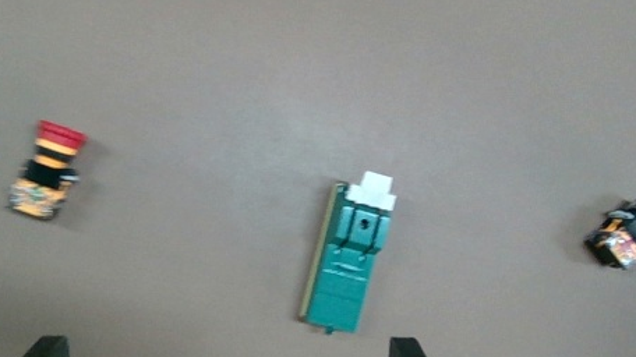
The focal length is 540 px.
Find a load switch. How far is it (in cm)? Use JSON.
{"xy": [350, 255], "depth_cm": 45.4}
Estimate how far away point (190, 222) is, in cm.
46.7
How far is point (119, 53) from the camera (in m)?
0.466
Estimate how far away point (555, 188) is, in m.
0.522
